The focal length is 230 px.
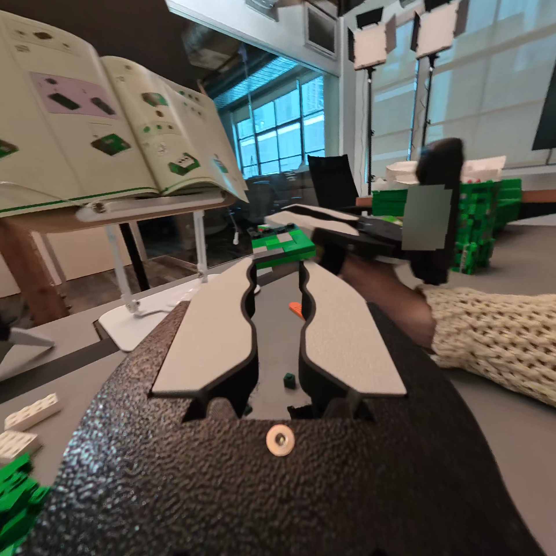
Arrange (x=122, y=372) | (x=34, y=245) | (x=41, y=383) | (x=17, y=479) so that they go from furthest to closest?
(x=34, y=245) > (x=41, y=383) > (x=17, y=479) > (x=122, y=372)

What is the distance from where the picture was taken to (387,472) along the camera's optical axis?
0.148ft

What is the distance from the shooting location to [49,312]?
1.844 meters

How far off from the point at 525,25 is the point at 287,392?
4.672 m

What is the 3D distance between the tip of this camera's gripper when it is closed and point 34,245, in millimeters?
2393

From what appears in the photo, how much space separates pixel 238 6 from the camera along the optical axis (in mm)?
2422

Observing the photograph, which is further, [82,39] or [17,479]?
[82,39]

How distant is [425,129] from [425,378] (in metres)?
2.234

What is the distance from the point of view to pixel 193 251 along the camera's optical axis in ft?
11.956

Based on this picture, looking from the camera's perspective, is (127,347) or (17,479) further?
(127,347)

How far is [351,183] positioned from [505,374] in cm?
169.9

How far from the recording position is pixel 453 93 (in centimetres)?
318.2

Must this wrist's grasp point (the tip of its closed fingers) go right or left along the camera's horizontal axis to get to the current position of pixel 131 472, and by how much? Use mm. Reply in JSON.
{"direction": "left", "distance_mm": 28}

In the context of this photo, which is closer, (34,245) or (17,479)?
(17,479)

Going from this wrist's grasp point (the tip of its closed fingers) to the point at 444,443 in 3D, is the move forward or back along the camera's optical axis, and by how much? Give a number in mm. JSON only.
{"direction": "back", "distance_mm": 91}

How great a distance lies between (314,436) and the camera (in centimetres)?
5.0

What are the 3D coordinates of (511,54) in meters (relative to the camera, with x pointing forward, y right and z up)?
(2.736, 2.736, 2.624)

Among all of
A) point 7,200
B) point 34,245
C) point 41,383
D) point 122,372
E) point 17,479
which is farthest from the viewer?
point 34,245

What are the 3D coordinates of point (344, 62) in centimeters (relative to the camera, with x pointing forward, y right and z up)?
(361.3, 102.5, 333.9)

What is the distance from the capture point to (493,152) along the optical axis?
10.118 feet

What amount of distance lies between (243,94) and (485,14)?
147.38 inches

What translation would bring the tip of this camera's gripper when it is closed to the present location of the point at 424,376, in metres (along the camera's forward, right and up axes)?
(-0.077, 0.042, -0.037)

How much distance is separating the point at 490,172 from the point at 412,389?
2.161ft

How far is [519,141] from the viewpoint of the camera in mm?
2893

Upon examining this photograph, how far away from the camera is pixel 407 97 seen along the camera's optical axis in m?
3.521

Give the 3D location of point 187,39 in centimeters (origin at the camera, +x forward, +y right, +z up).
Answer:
(319.1, -124.2, 326.6)

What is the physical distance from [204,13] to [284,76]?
2532mm
